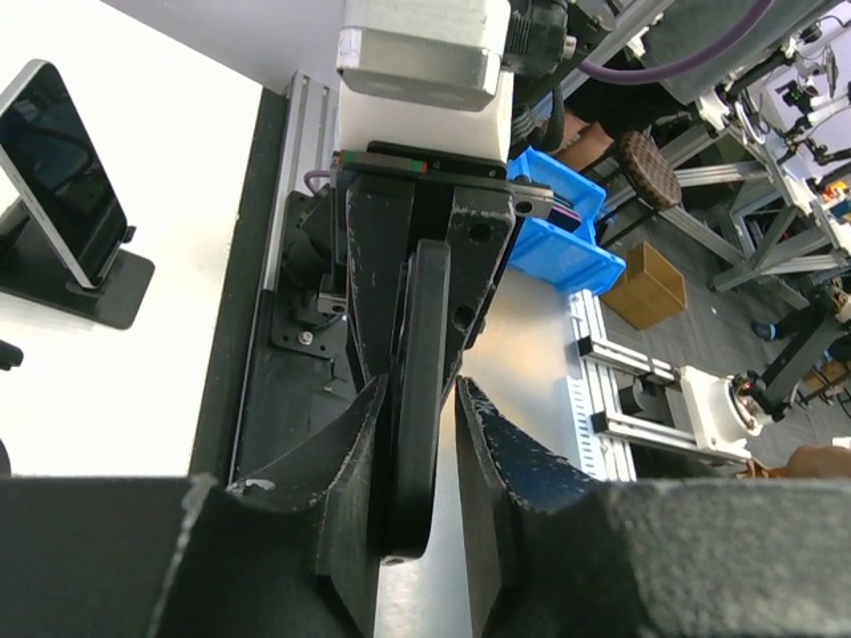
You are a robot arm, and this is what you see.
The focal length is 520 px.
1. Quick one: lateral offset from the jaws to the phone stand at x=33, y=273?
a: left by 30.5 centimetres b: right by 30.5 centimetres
a
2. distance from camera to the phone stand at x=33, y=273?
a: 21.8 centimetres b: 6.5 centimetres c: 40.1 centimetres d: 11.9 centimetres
c
